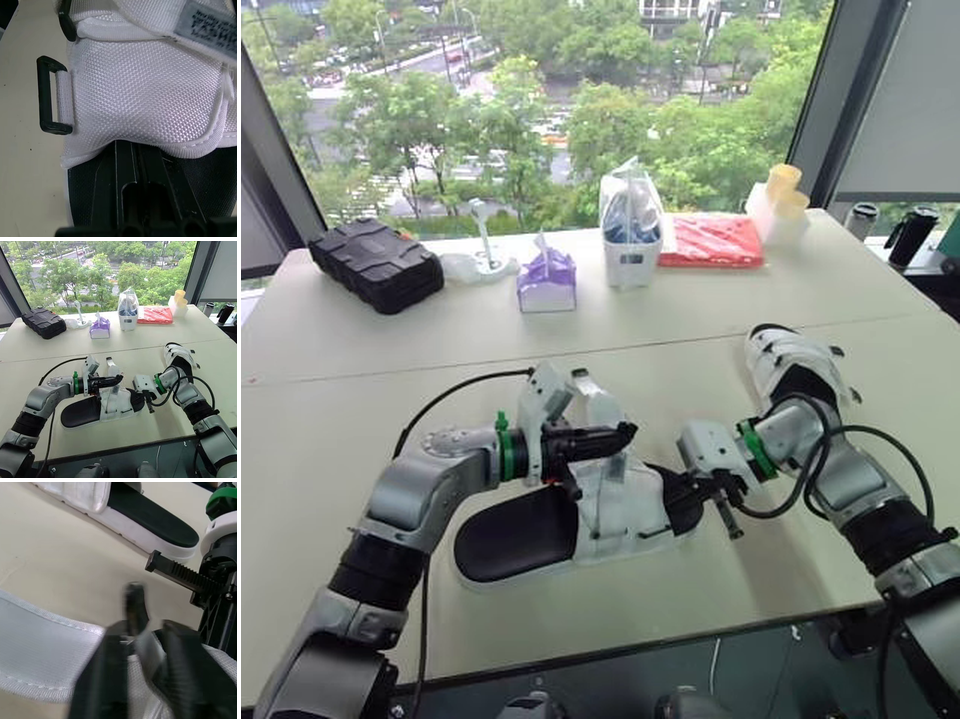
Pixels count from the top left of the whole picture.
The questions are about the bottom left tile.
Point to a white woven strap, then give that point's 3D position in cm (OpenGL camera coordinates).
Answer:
(15, 643), at (-4.3, -1.8, -10.3)

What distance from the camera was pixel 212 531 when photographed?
16.1 centimetres

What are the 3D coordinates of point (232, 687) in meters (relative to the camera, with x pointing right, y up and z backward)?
(0.031, -0.024, -0.066)

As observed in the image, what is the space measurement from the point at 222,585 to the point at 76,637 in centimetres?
9.7

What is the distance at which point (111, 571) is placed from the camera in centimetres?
24.6

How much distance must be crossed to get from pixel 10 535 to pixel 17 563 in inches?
1.53

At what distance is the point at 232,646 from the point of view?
0.450 ft

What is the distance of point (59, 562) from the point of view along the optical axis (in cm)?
22.7

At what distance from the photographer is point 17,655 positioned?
0.101m

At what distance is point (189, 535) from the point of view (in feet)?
0.982

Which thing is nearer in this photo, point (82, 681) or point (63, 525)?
point (82, 681)

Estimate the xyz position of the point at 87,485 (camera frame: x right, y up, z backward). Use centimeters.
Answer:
(-3.5, 12.9, -28.2)

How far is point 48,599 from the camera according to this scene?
7.56 inches

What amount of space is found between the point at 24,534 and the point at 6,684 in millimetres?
181

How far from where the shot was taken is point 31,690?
9.5cm

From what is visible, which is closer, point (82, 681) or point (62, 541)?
point (82, 681)

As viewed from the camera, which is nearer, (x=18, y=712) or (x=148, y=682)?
(x=148, y=682)

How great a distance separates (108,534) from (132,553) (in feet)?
0.123
